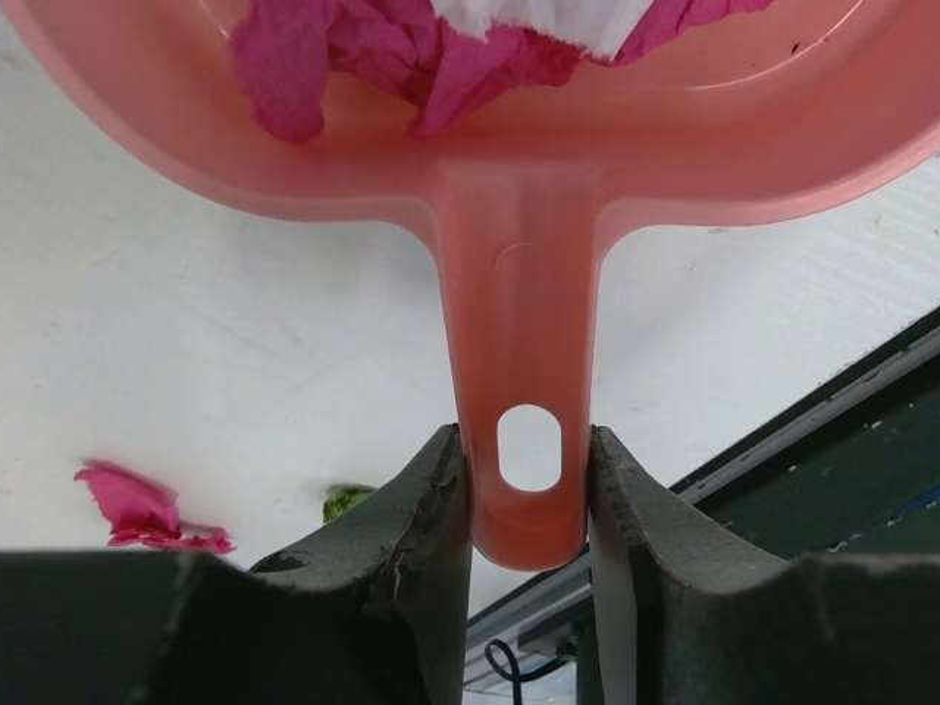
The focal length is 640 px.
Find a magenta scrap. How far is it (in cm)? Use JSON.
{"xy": [144, 508], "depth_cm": 30.0}
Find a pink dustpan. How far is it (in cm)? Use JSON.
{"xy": [525, 178], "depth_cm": 10.5}
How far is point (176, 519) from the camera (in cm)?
31.4
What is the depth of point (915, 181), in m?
0.142
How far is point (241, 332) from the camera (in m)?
0.198
